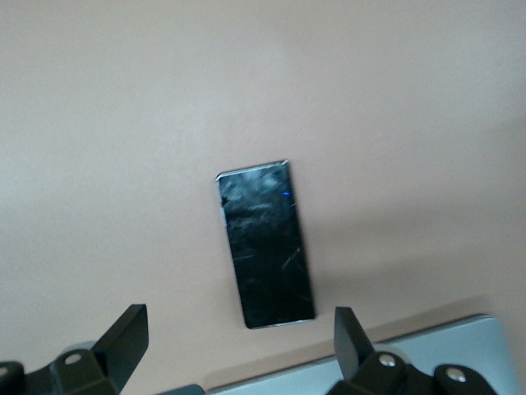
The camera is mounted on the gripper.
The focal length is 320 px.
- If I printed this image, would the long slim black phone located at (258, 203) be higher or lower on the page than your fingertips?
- higher
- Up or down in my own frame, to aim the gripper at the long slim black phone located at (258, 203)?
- up
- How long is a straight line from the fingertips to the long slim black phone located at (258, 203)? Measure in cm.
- 15.2 centimetres
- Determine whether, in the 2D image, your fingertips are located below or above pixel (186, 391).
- above
